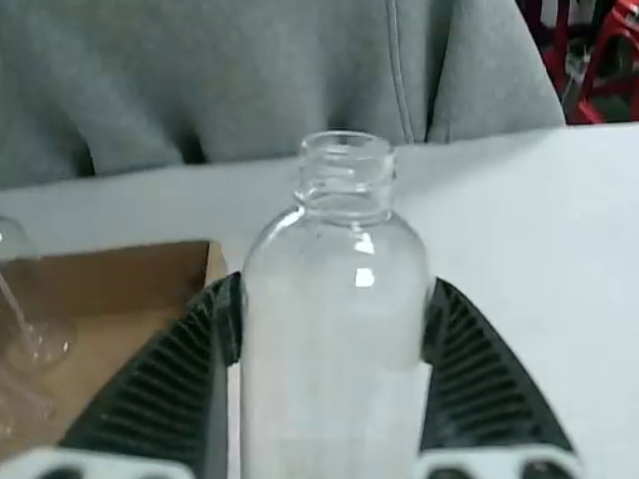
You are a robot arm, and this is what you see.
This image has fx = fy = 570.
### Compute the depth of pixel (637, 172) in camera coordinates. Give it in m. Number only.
0.485

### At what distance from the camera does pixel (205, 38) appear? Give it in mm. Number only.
414

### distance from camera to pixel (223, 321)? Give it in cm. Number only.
12.5

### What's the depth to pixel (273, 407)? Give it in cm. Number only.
13.2

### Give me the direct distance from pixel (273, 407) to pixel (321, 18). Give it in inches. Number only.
13.5

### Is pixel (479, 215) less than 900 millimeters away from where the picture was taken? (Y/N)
Y

